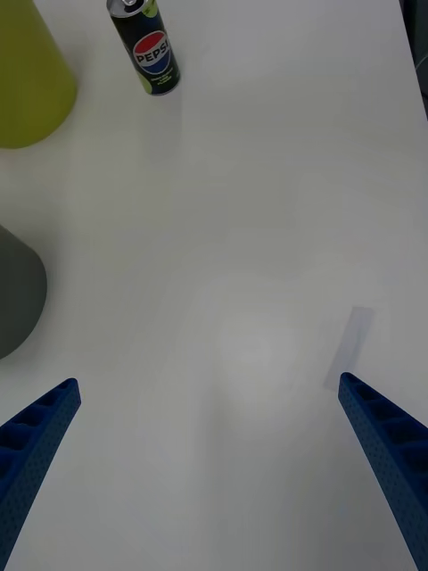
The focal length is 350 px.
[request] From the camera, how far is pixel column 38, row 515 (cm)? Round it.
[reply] 33 centimeters
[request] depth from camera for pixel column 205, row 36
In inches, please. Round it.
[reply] 19 inches
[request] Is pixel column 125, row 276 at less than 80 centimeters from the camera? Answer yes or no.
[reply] yes
